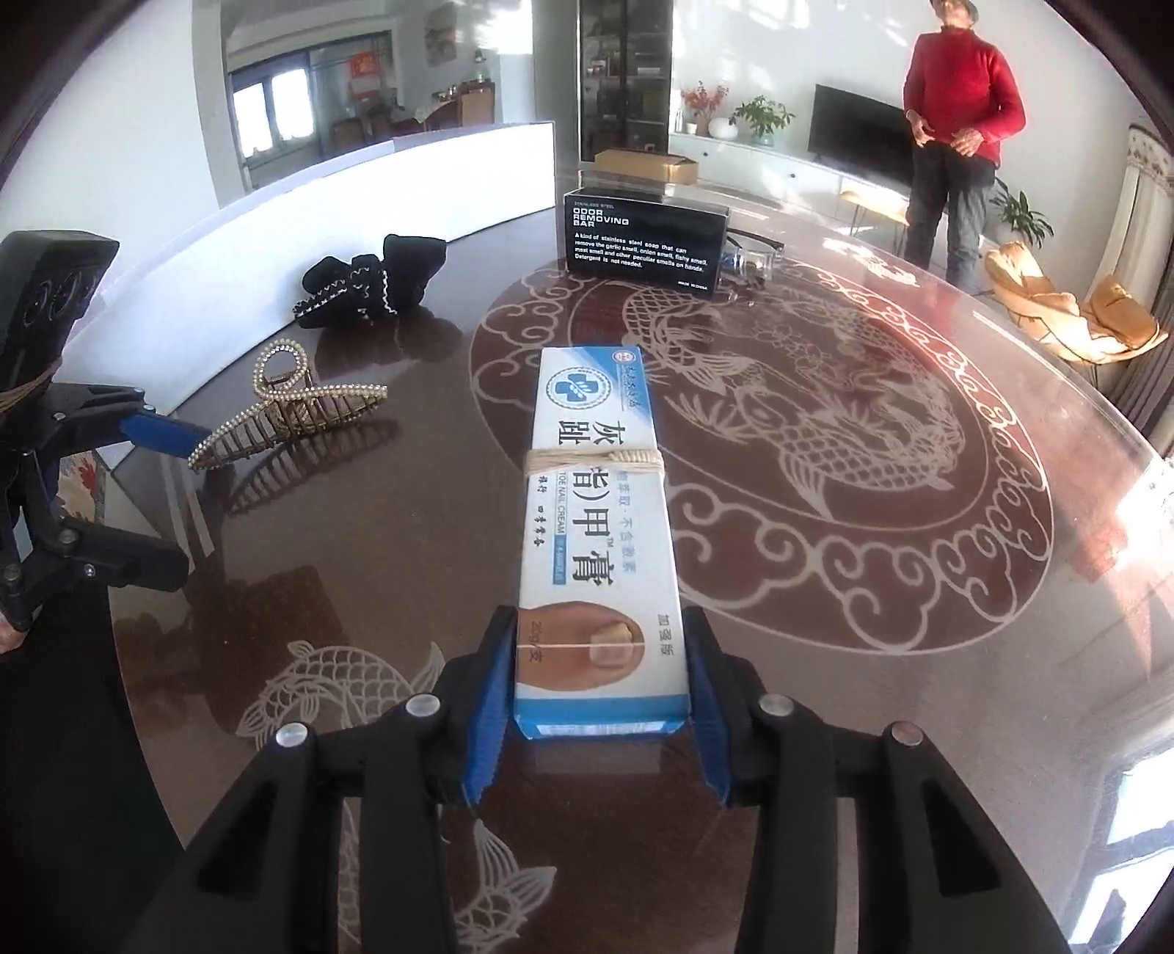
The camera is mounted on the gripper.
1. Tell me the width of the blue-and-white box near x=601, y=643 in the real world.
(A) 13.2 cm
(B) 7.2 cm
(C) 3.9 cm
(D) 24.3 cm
C
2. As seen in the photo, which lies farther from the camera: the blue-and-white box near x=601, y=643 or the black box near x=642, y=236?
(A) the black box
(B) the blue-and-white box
A
